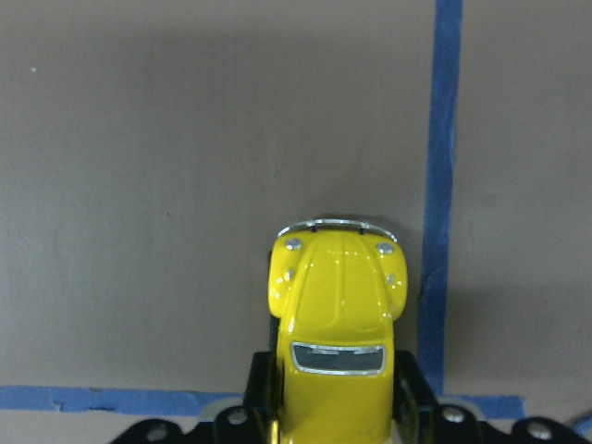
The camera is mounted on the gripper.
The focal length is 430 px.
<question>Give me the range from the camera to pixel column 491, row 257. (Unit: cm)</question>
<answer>17.1 cm</answer>
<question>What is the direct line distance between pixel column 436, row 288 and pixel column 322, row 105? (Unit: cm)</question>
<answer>8.5 cm</answer>
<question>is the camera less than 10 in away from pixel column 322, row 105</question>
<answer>Yes</answer>
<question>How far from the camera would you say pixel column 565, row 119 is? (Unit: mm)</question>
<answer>167 mm</answer>
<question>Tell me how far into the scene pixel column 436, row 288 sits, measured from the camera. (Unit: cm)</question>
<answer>17.2 cm</answer>
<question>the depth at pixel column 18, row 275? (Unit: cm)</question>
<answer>16.9 cm</answer>
